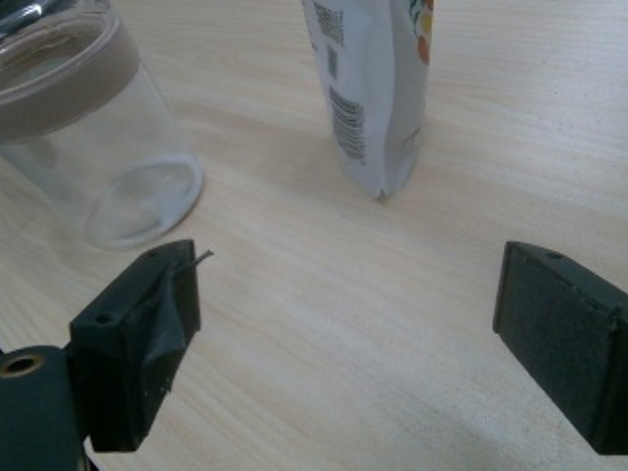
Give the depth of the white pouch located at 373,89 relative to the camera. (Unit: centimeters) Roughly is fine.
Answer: roughly 18 centimeters
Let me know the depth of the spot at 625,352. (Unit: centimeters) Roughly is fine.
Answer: roughly 7 centimeters
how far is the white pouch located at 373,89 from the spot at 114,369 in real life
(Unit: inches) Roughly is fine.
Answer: roughly 6 inches
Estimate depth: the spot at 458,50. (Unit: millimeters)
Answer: roughly 281 millimeters
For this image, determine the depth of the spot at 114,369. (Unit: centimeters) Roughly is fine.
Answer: roughly 7 centimeters
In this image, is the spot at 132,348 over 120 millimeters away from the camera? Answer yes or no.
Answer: no
